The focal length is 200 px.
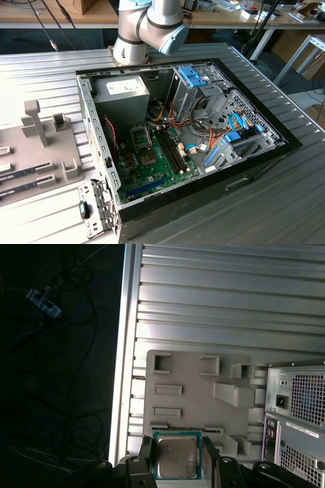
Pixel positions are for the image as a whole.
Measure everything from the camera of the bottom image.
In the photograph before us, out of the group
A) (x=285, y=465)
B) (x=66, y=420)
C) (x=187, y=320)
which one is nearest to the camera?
(x=285, y=465)

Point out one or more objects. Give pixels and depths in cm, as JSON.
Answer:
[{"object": "small square cpu", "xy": [177, 456], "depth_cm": 15.0}]

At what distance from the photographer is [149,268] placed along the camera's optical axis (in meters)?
0.429

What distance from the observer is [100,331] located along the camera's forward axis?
1266mm

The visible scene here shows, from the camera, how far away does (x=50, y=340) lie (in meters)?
1.255

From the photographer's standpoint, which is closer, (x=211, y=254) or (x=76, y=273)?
(x=211, y=254)

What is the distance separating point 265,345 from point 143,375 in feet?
0.878

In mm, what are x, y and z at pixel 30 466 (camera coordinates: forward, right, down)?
(1258, -831, 611)

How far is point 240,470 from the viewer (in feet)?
0.358

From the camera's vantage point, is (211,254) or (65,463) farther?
(65,463)

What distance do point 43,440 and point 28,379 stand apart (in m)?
0.401

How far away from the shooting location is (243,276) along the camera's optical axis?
42.9 cm

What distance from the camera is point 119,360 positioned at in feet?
1.386

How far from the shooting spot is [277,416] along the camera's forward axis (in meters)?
0.372

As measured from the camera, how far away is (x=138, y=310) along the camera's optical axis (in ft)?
1.405

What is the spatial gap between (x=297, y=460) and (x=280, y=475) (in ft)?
0.925

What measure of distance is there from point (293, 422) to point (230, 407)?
0.385 ft

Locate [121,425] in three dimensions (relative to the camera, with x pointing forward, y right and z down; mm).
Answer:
(423, -84, 118)
